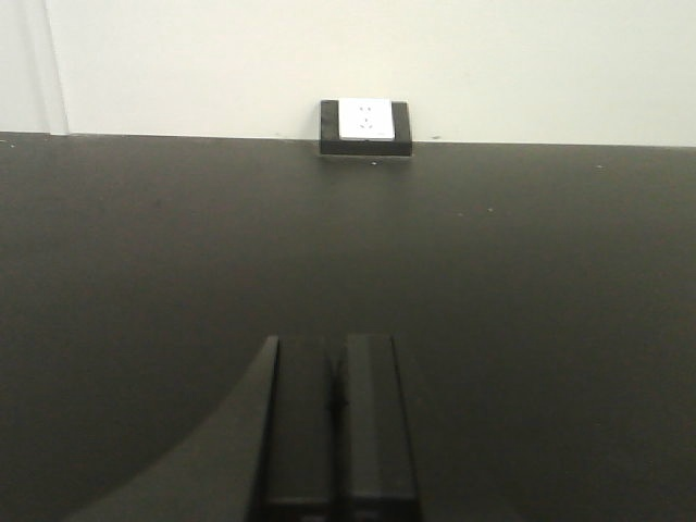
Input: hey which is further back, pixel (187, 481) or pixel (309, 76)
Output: pixel (309, 76)
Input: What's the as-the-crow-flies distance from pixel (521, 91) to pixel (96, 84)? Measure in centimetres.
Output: ~68.6 cm
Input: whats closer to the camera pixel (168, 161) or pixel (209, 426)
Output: pixel (209, 426)
